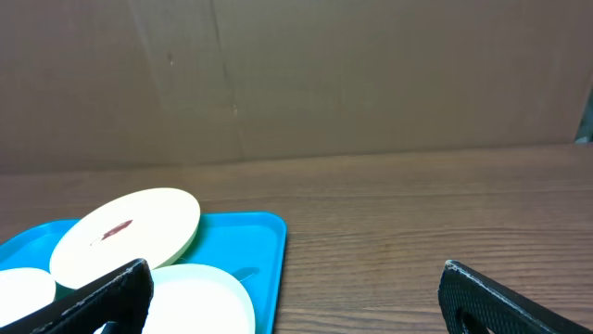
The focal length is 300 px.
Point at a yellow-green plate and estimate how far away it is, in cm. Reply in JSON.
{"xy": [127, 236], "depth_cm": 42.2}
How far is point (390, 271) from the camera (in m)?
0.32
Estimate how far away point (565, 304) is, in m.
0.27
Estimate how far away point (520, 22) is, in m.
0.48
